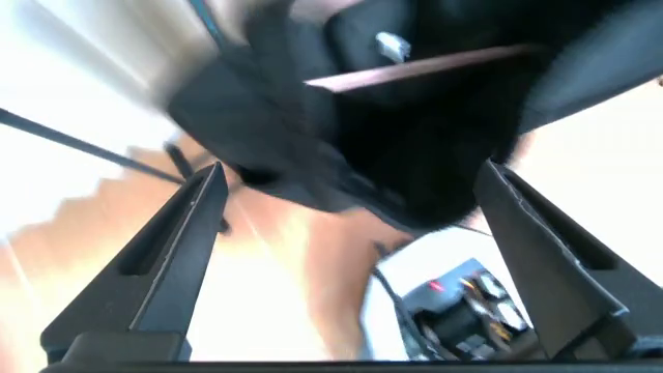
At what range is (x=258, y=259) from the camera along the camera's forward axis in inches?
48.53

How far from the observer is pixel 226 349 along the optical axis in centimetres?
118.0

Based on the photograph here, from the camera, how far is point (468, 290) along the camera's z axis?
100.0 centimetres

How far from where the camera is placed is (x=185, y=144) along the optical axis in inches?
51.71

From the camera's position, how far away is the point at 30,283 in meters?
1.286

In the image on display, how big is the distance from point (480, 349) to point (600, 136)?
936mm

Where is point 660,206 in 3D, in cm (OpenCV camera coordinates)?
(118.2, 7.1, 118.6)

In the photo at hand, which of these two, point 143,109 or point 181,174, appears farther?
point 181,174

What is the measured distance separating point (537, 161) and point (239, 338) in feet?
4.113

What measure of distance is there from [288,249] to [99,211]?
2.507 feet

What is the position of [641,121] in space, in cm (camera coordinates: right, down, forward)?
(116.7, -24.1, 124.0)

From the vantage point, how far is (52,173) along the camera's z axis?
3.437 ft

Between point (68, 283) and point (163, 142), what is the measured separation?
652 millimetres

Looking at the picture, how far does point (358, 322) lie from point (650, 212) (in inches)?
43.35

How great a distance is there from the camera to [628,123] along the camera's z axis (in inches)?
48.92

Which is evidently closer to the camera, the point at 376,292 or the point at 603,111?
the point at 376,292

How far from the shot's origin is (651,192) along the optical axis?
119.6 cm

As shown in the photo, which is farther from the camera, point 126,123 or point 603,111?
point 603,111

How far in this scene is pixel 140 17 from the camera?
0.802 metres

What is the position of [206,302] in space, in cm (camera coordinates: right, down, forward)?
(-43.5, 41.6, 121.5)

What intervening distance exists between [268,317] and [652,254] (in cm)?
135.2
